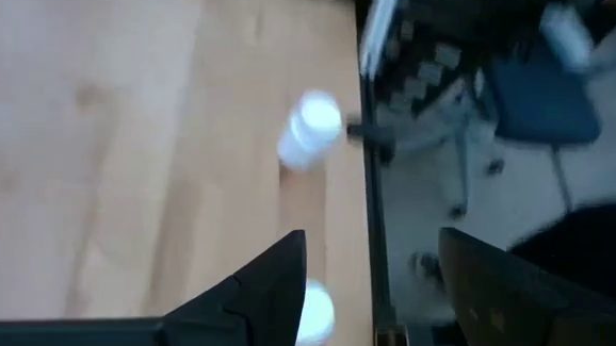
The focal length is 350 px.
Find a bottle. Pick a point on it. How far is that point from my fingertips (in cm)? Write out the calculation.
Where the fingertips would meet: at (370, 239), depth ≈ 11.0 cm
Bottle: at (312, 129), depth ≈ 28.2 cm
Forward = object depth - fingertip depth = 28.2 - 11.0 = 17.2 cm
Right of the fingertips ≈ -3.1 cm
Down from the fingertips ≈ -6.0 cm
Straight-line distance = √(forward² + right² + down²) = √(17.2² + (-3.1)² + (-6.0)²) = 18.5 cm
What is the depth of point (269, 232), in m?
0.304
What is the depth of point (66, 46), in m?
0.295
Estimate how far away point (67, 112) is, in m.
0.275
